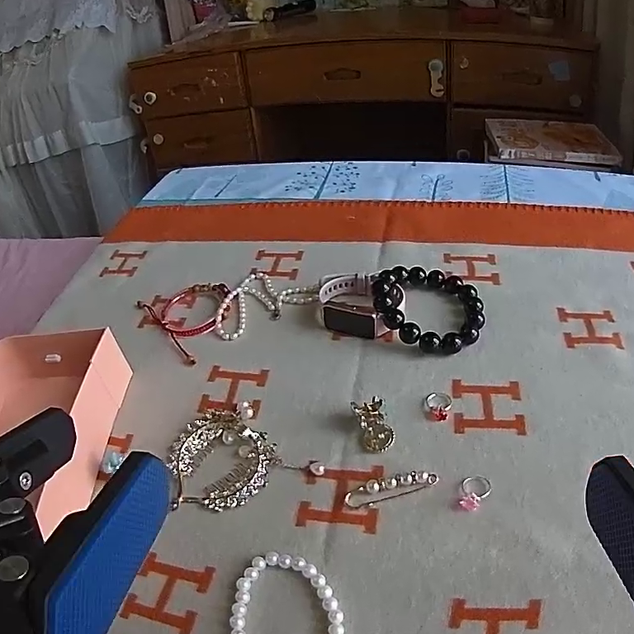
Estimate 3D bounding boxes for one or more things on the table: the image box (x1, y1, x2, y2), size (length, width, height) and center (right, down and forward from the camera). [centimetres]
1. black bead bracelet: [371, 266, 485, 354], [8.4, 7.9, 2.3], [8.1, -0.9, 36.6] cm

